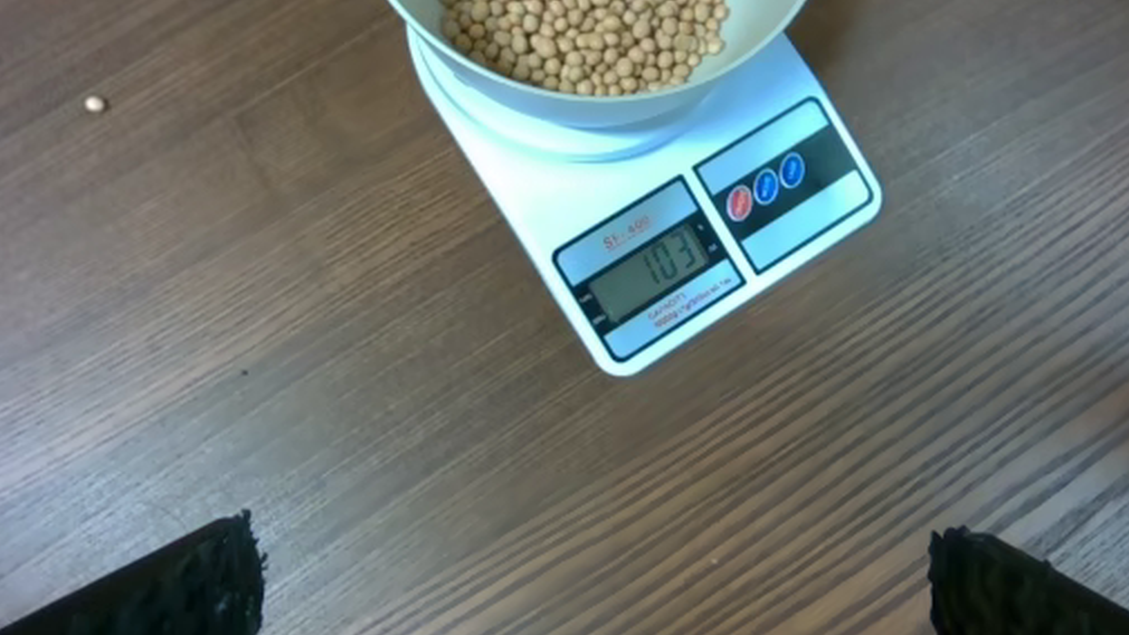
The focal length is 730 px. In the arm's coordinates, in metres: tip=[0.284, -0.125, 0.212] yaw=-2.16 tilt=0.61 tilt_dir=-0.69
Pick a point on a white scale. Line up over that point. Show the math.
White scale: at (669, 213)
Going straight down, the gripper lands at: (576, 460)
Gap right in the image ≈ 0.038 m
Gap up in the image ≈ 0.106 m
Image right, in the arm's axes = (cos(yaw), sin(yaw)) = (cos(-2.16), sin(-2.16)) = (-0.556, -0.831)
Image up, in the arm's axes = (-sin(yaw), cos(yaw)) = (0.831, -0.556)
Move = gap right * image right + gap up * image up = 0.038 * (-0.556, -0.831) + 0.106 * (0.831, -0.556) = (0.067, -0.091) m
Target = tip + move = (0.284, -0.125) + (0.067, -0.091) = (0.351, -0.216) m
Distance to move = sqrt(0.067^2 + (-0.091)^2) = 0.113 m
Lined up to begin with (within 0.02 m)? 0.113 >= 0.02, so no
